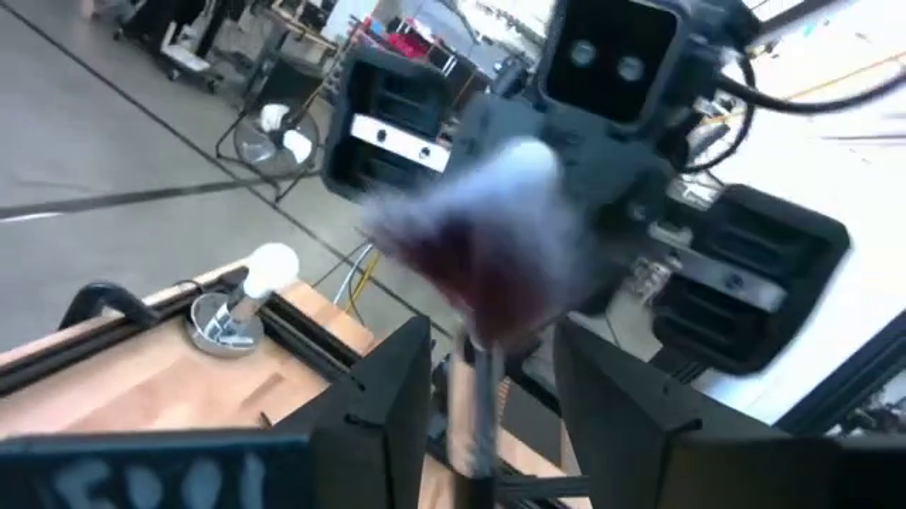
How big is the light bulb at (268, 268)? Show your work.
Real span ≈ 7.3 cm
Endpoints: (243, 281), (297, 255)
Apparent span = √((297 - 243)² + (281 - 255)²) = 60 px
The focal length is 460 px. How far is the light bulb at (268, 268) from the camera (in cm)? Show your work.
Distance = focal length × real span / apparent span = 460 × 7.3 / 60 = 56.0 cm
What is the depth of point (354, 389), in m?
0.070
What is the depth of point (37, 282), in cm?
155.2
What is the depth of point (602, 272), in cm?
14.9
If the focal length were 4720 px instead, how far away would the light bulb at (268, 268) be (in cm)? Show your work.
Distance = focal length × real span / apparent span = 4720 × 7.3 / 60 = 574.3 cm
